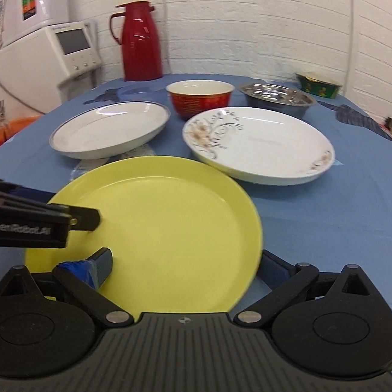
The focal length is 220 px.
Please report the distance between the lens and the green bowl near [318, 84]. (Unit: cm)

I'd estimate 52.6 centimetres.

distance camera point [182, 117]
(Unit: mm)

Estimated at 365 millimetres.

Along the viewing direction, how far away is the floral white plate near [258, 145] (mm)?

The floral white plate near [258, 145] sits about 280 millimetres away.

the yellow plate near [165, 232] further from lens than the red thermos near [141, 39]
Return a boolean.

false

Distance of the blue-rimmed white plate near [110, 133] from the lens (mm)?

Depth: 308 millimetres.

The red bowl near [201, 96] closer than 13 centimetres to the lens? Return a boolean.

false

